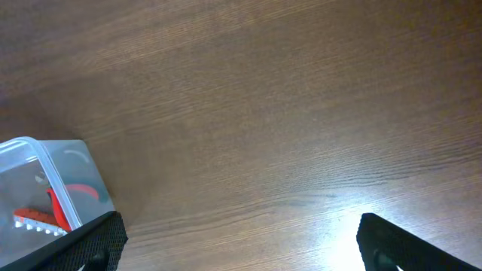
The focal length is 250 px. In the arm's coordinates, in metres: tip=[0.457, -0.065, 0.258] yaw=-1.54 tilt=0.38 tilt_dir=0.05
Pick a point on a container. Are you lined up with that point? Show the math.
Container: at (42, 164)
Going straight down, the gripper lands at: (241, 149)
Offset right in the picture ~ -0.220 m
Offset up in the picture ~ -0.007 m
Picture right, in the arm's axes = (cos(yaw), sin(yaw)) = (cos(-1.54), sin(-1.54)) = (0.031, -1.000)
Picture up, in the arm's axes = (-sin(yaw), cos(yaw)) = (1.000, 0.031)
Move = offset right * picture right + offset up * picture up = -0.220 * (0.031, -1.000) + (-0.007) * (1.000, 0.031) = (-0.014, 0.220) m
Target = tip + move = (0.457, -0.065) + (-0.014, 0.220) = (0.443, 0.155) m
Distance to move = sqrt((-0.014)**2 + 0.220**2) = 0.220 m
Lined up (within 0.02 m)? 0.220 >= 0.02, so no
